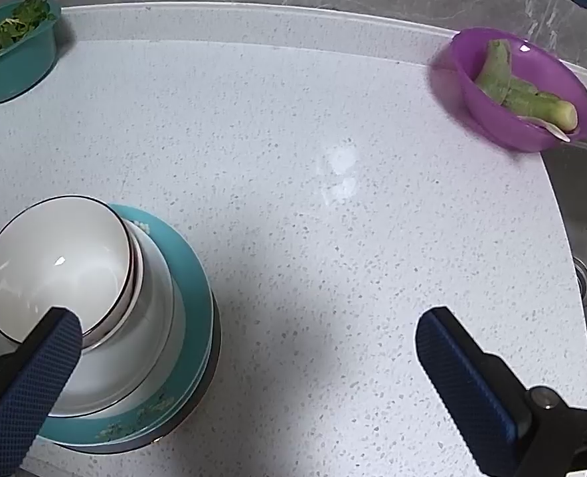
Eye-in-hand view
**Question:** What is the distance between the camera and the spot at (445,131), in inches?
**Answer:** about 18.6 in

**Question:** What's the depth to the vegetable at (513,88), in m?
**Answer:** about 0.455 m

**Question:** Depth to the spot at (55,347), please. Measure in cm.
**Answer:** about 8.7 cm

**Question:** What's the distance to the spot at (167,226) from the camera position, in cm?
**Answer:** about 31.1 cm

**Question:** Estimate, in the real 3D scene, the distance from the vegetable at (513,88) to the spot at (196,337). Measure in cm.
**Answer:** about 48.3 cm

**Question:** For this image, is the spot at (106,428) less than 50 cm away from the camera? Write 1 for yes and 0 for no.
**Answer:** 1

